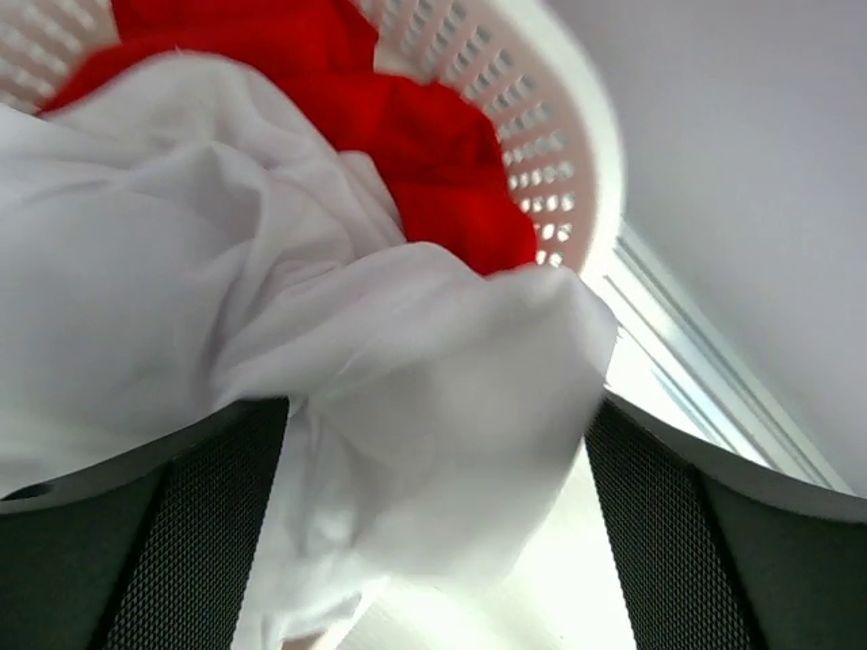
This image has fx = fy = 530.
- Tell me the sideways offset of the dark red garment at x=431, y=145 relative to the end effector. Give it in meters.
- 0.002 metres to the left
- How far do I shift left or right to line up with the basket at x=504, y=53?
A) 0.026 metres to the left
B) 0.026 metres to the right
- B
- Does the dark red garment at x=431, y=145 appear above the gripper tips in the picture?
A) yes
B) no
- A
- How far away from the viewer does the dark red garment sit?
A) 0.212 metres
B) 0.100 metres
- A
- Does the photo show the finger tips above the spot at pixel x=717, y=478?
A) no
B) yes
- B
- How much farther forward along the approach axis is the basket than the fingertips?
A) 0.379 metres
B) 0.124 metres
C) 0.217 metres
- B
